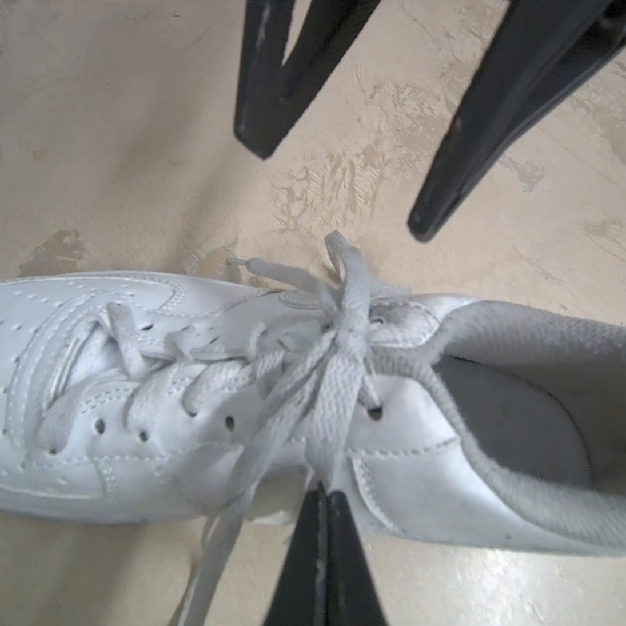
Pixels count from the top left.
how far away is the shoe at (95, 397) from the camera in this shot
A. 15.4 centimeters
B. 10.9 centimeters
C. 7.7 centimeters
B
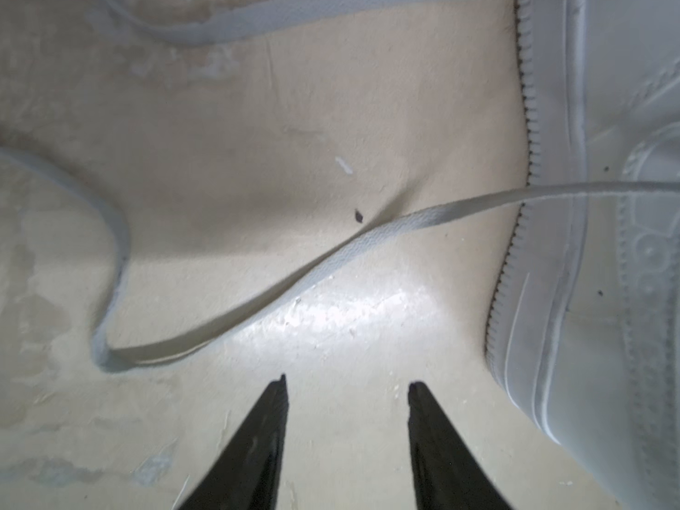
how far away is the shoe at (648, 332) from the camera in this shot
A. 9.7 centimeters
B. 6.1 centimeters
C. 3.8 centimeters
A
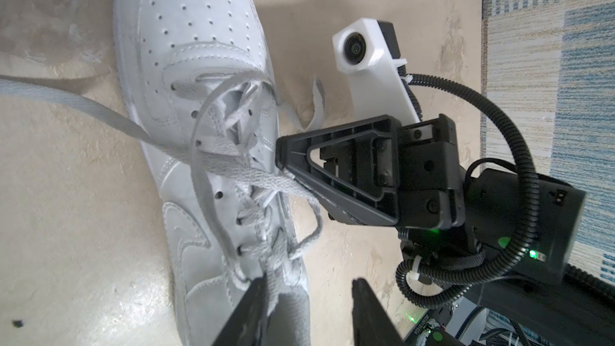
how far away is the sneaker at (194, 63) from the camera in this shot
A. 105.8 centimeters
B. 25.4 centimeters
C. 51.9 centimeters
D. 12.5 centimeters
D
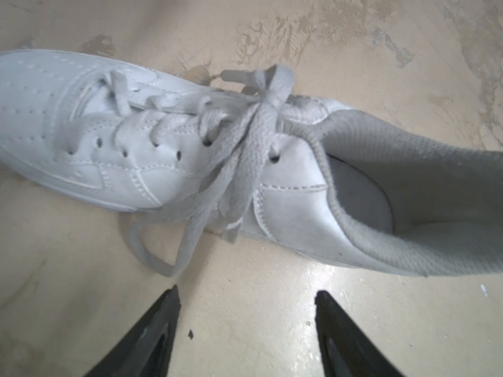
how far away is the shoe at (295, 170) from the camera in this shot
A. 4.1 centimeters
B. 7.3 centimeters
B
